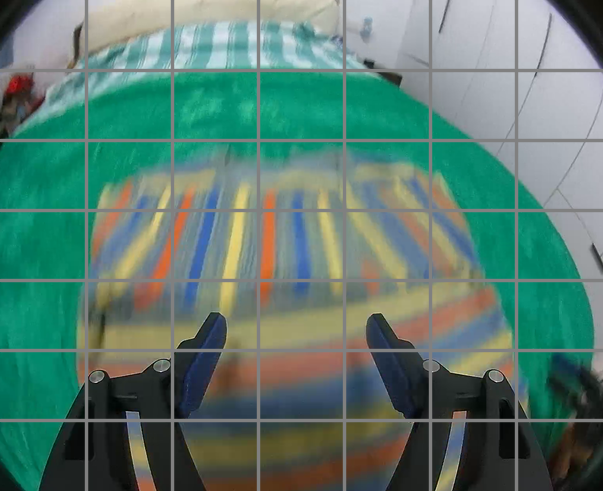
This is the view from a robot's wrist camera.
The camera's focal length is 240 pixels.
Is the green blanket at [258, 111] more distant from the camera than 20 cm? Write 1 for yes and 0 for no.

1

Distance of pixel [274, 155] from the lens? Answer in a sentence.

The depth of pixel [274, 155] is 27.8 cm.

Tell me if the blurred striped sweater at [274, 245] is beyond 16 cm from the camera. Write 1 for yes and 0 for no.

1

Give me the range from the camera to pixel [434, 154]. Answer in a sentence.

The camera's distance to pixel [434, 154] comes out to 37.7 cm.

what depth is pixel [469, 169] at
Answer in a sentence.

The depth of pixel [469, 169] is 38.1 cm.

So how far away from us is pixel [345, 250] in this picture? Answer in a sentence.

The picture puts pixel [345, 250] at a depth of 20.4 cm.

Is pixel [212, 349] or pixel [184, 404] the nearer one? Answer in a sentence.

Of pixel [184, 404] and pixel [212, 349], the one nearer the lens is pixel [184, 404].

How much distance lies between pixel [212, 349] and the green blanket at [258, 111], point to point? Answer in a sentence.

Pixel [212, 349] and the green blanket at [258, 111] are 38.7 cm apart.

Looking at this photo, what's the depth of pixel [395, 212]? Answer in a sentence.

Pixel [395, 212] sits 24.4 cm from the camera.

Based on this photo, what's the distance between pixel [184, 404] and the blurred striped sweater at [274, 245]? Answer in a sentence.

Measured point to point, pixel [184, 404] and the blurred striped sweater at [274, 245] are 14.6 cm apart.

